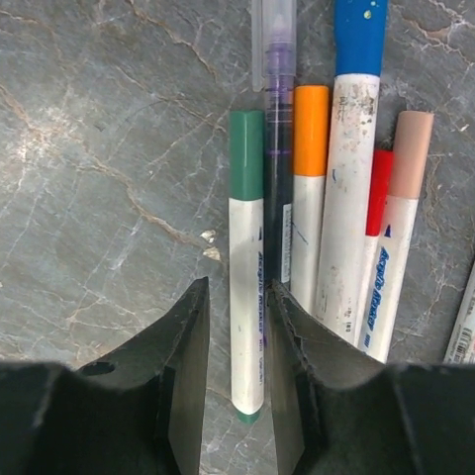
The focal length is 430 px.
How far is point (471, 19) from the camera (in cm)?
14.9
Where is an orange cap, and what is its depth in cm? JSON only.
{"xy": [310, 94], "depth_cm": 14.2}
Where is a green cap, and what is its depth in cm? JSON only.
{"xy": [245, 119], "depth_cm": 14.3}
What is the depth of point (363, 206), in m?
0.15
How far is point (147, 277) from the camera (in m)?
0.17
